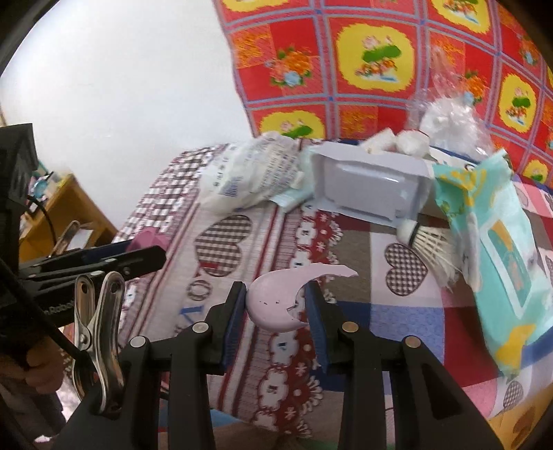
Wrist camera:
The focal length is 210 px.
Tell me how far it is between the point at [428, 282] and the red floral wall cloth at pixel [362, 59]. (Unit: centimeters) 29.2 cm.
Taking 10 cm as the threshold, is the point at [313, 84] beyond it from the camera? Yes.
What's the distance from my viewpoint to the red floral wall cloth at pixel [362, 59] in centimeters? 20.6 cm.
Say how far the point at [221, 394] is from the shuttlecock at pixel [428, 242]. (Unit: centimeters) 22.3 cm.
